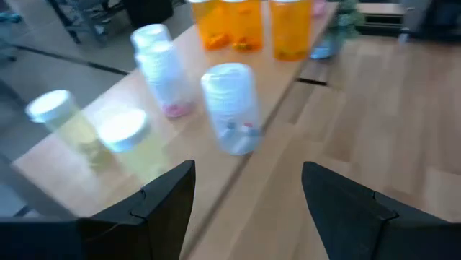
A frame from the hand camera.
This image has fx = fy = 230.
If someone pokes the left side of the bottle at (227, 79) from the camera's perspective, does it slide farther or closer with respect to the white cap at (124, 130)?
A) farther
B) closer

A)

In a mirror-image copy of the picture, is the white cap at (124, 130) farther left than the bottle at (227, 79)?
A) no
B) yes

A)

